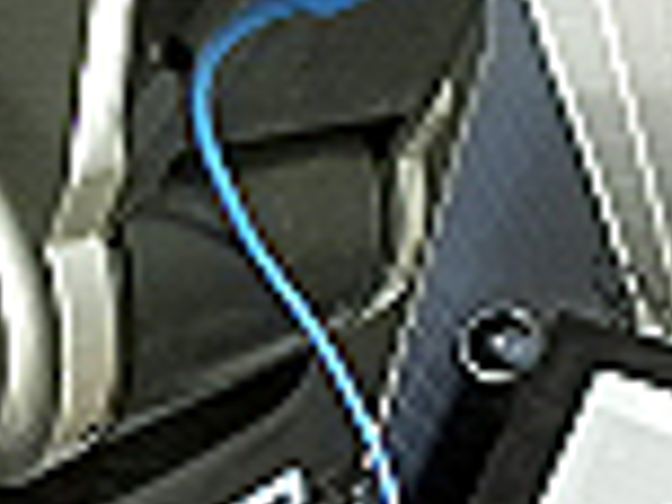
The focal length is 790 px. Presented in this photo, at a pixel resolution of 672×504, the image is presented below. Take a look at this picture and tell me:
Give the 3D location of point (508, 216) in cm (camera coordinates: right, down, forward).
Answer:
(29.1, -6.1, 138.8)

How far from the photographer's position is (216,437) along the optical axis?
344mm

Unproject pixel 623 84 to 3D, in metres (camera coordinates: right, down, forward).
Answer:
(0.467, -0.276, 1.346)

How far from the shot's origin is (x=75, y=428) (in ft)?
0.68

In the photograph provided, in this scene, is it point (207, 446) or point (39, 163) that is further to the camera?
point (207, 446)

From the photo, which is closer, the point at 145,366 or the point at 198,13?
the point at 198,13

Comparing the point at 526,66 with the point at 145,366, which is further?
the point at 526,66

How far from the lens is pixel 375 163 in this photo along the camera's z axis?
28.8 cm

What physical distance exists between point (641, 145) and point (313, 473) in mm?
1219

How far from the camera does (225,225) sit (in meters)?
0.23

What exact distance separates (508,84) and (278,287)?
3.649 feet

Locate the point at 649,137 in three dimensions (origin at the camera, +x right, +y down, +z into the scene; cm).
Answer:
(54.4, -20.1, 143.9)

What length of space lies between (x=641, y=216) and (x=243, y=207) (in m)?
1.59

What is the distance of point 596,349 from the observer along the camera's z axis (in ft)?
4.01

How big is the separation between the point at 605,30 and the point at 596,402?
559 millimetres

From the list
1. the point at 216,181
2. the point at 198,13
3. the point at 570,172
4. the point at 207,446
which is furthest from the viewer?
the point at 570,172

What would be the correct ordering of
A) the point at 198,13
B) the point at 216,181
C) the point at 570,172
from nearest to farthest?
1. the point at 198,13
2. the point at 216,181
3. the point at 570,172

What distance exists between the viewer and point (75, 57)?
6.83 inches

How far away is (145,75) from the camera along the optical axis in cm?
17.6

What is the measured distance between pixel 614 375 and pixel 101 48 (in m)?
1.14

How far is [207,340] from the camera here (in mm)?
234

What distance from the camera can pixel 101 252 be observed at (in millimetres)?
197

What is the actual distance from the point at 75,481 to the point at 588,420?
100.2cm
